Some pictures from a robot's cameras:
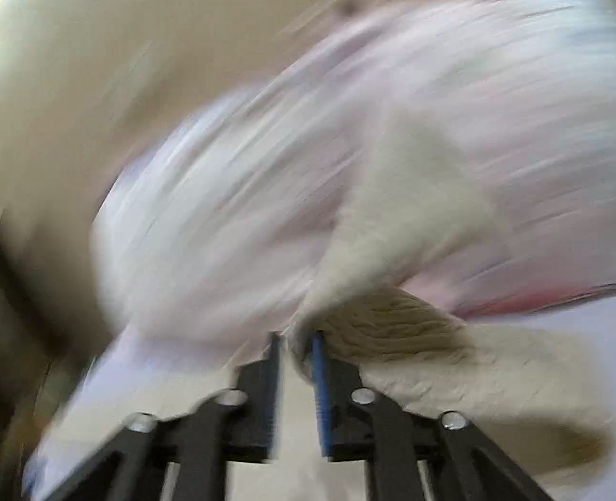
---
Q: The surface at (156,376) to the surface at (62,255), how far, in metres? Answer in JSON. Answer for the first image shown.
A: {"value_m": 0.698}
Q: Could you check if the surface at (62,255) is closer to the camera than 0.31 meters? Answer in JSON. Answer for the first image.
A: {"value": false}
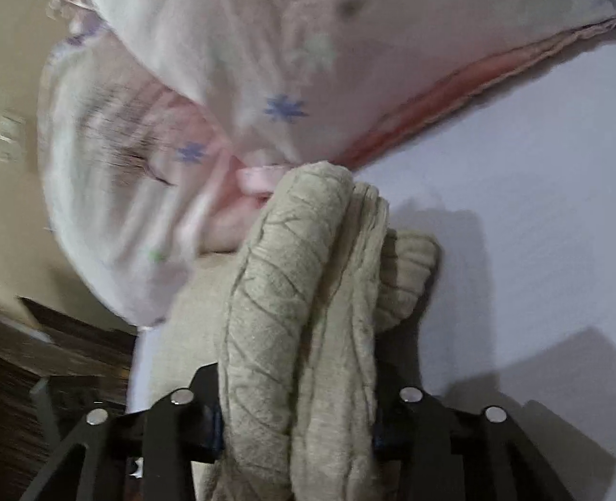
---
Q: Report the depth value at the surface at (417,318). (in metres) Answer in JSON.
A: {"value_m": 0.129}
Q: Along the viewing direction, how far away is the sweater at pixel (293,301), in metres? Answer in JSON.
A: {"value_m": 0.087}
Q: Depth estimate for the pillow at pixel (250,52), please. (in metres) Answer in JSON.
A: {"value_m": 0.133}
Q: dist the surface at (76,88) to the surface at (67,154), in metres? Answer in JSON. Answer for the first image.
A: {"value_m": 0.178}
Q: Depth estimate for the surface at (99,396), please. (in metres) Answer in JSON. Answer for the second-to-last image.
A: {"value_m": 0.371}
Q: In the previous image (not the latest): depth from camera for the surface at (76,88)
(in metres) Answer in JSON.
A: {"value_m": 0.440}
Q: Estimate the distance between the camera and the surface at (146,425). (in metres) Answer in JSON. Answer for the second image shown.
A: {"value_m": 0.060}
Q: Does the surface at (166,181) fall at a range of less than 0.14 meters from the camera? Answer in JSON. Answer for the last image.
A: {"value": false}
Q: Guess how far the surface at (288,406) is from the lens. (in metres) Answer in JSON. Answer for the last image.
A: {"value_m": 0.079}
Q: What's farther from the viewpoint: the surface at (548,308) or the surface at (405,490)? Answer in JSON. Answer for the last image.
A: {"value": "surface at (548,308)"}
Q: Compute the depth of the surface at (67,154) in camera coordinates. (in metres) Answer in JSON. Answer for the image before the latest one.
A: {"value_m": 0.532}
